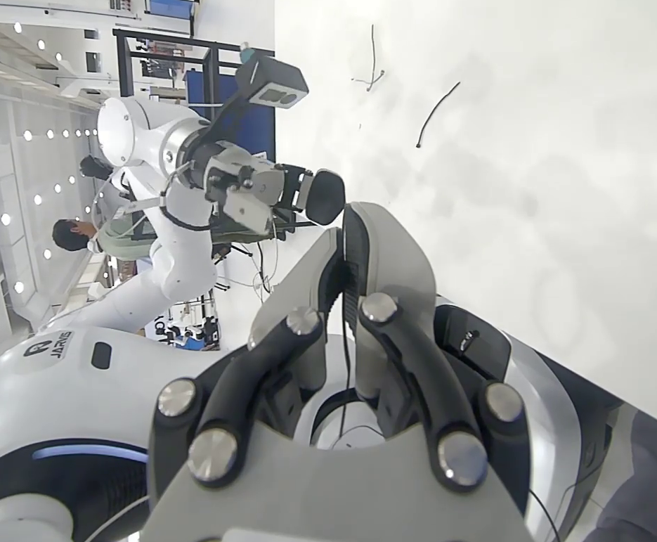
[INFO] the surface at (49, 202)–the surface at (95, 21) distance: 3.02 m
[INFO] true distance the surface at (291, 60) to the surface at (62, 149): 6.49 m
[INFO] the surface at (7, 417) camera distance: 0.38 m
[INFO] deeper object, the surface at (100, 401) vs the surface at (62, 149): The surface at (62, 149)
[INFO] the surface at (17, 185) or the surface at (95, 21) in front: The surface at (95, 21)
